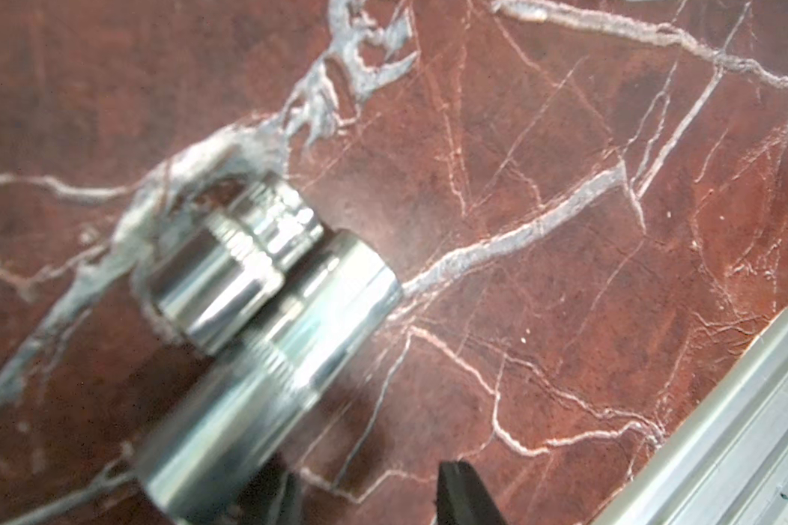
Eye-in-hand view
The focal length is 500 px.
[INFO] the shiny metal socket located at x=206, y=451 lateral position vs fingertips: 2.4 centimeters to the left
